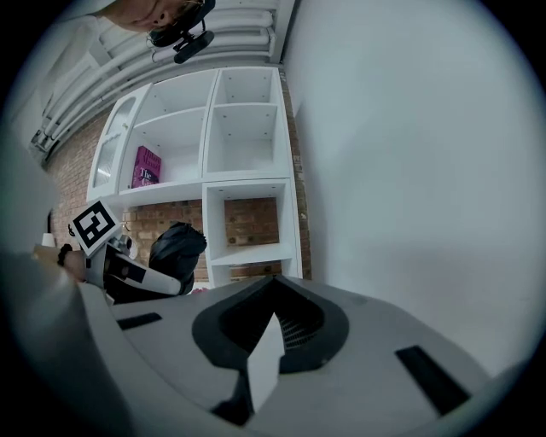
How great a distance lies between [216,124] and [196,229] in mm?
559

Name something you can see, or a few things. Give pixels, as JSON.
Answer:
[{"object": "pink book", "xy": [146, 166]}]

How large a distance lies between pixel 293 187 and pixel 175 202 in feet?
2.305

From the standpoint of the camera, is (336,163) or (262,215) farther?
(262,215)

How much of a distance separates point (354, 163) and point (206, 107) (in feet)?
2.032

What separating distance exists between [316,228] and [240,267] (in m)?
0.486

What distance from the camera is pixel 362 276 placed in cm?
35.1

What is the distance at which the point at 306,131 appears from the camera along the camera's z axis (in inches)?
26.99

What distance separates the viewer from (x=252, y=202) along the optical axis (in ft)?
2.398

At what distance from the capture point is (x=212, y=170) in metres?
0.441

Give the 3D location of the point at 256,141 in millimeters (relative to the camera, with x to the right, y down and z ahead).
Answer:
(-101, -410, 679)

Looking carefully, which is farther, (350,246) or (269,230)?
(269,230)

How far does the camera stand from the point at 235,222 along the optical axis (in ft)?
2.336

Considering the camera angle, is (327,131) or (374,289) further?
(327,131)

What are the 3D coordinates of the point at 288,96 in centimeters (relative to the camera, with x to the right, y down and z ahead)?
(12.4, -98.0, 85.8)

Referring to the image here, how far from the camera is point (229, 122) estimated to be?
515 mm

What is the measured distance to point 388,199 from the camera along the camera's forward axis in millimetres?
267

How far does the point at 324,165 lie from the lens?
554 millimetres
